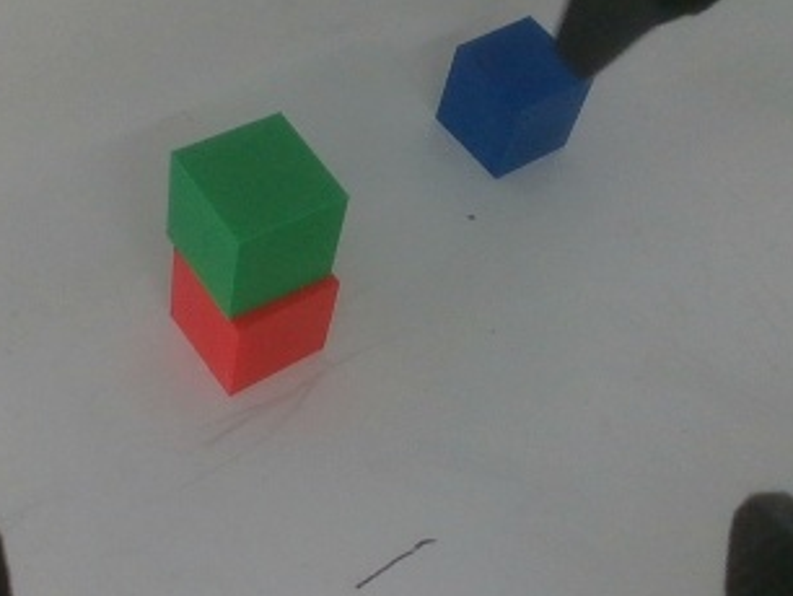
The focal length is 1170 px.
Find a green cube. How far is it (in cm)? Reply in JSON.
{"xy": [255, 195], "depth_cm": 44.3}
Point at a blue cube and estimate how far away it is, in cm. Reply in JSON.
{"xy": [509, 110], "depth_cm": 58.3}
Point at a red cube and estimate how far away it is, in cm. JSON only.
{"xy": [250, 345], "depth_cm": 49.4}
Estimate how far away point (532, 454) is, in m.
0.52
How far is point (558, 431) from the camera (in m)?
0.53
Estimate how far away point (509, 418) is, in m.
0.53
